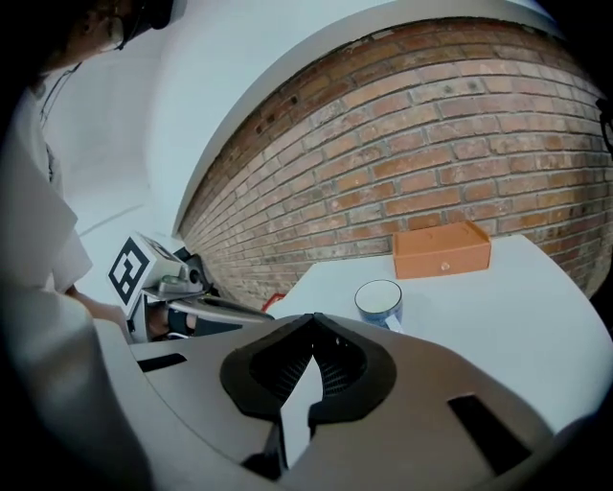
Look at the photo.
- Could you work out the distance between the surface at <268, 223> and the surface at <187, 243>? I need it in centimetres.
- 194.9 cm
- If you measured from the camera, would the surface at <187, 243> or the surface at <412, 200> be closer?
- The surface at <412, 200>
- Guess how far the surface at <268, 223> is from the lens. I need it in centimetres.
- 69.7 cm
- Which is the more faraway one, the surface at <407, 235> or the surface at <263, 151>?
- The surface at <263, 151>
- How far is the surface at <425, 175> from me, looking through this camera? I need it in centimetres.
- 31.7 cm
- Compute the depth of the surface at <217, 131> in camera coordinates. I need it in centimetres.
- 43.8 cm
